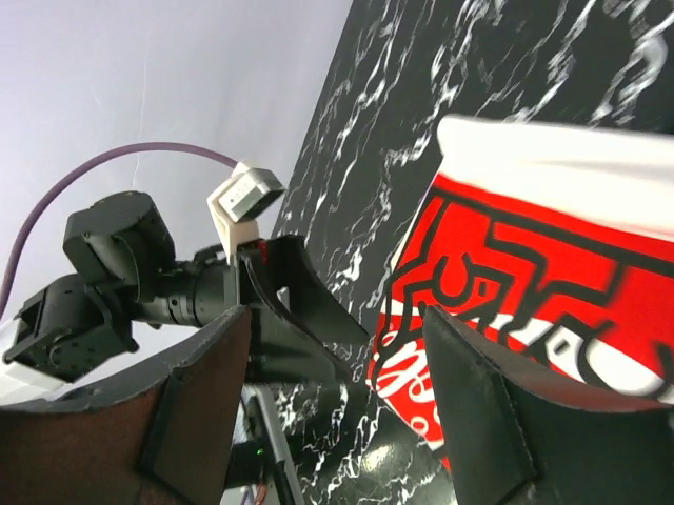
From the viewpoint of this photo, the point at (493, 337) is 25.4 cm away.
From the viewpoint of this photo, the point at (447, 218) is 30.6 cm away.
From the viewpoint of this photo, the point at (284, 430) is 58.6 cm away.
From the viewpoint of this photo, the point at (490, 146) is 29.1 cm away.
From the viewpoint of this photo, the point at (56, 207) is 58.7 cm away.
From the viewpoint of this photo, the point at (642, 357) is 18.6 cm away.
